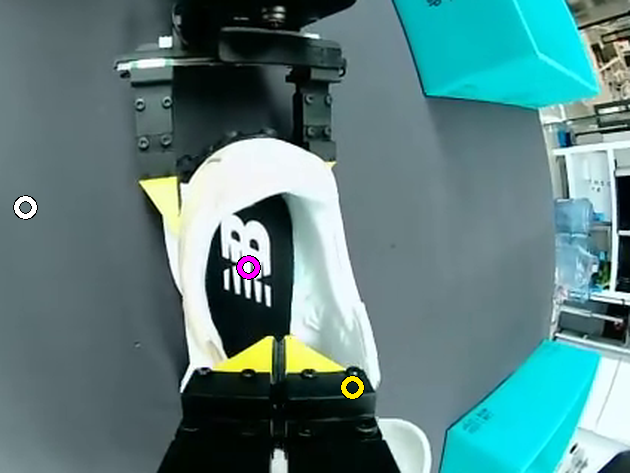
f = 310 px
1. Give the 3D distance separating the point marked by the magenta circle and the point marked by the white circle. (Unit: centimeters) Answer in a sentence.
A straight line from the point marked by the magenta circle to the point marked by the white circle would be 17.1 cm long.
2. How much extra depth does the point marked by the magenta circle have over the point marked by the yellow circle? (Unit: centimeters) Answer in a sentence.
Subtracting the depth of the point marked by the yellow circle from that of the point marked by the magenta circle gives 10.0 cm.
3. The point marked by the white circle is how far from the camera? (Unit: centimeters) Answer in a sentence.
Seen from the camera, the point marked by the white circle lies at a depth of 15.0 cm.
